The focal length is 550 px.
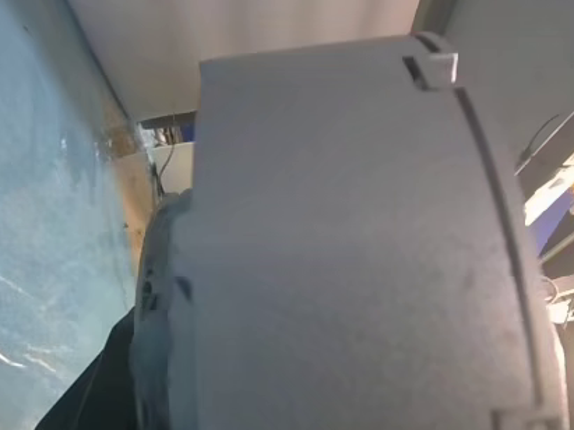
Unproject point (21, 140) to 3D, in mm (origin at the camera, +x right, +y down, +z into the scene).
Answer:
(-161, -46, 328)

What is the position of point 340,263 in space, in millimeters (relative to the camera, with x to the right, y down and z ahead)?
(6, 5, 59)

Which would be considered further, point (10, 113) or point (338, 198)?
point (10, 113)

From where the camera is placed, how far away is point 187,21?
0.750 m

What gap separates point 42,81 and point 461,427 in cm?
44.2

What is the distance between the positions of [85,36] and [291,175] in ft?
2.460

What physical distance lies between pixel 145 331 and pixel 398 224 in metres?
0.034

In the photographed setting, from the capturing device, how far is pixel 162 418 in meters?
0.063

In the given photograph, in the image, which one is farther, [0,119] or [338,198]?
[0,119]

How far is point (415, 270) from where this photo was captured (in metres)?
0.059

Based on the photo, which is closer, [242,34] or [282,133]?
[282,133]

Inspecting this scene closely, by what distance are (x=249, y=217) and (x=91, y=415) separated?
0.033 m

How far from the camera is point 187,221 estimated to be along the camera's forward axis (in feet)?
0.198

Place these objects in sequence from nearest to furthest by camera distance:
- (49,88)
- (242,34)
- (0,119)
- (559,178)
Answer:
(0,119), (49,88), (559,178), (242,34)

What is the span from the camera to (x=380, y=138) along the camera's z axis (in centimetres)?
6.6

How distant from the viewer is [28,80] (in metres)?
0.386

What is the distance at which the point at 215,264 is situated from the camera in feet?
0.192

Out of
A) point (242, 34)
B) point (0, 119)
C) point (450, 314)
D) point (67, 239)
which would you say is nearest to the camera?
point (450, 314)

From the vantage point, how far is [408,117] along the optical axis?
0.068m

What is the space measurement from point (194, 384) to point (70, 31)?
65.1 centimetres

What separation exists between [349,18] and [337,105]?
76.0cm

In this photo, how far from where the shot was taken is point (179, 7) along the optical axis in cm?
72.4

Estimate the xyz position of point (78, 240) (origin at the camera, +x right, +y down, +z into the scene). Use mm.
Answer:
(-150, 19, 388)
